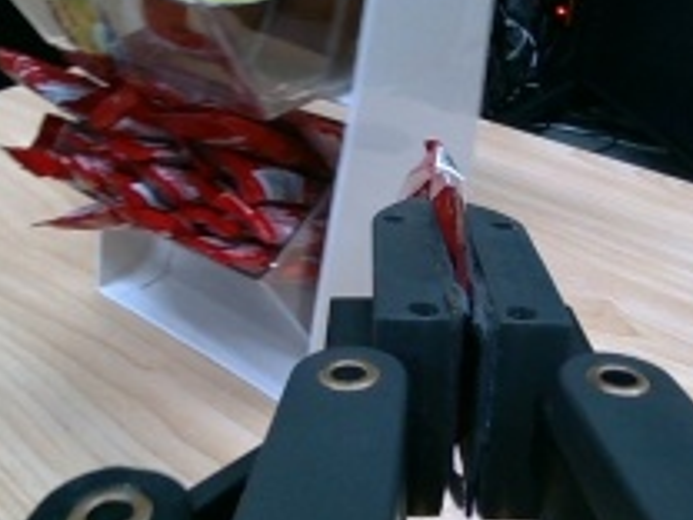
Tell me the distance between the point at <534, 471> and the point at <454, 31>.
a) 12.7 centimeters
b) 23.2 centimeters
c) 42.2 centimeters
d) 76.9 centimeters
b)

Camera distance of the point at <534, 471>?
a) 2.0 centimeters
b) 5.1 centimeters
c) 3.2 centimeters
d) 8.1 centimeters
d)

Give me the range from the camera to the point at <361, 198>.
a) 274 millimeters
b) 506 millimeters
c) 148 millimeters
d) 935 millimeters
a)

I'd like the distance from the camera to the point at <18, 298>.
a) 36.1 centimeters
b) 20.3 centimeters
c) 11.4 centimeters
a)

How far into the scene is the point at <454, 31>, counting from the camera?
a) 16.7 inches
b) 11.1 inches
b)

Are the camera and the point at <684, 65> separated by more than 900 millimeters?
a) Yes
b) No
a)

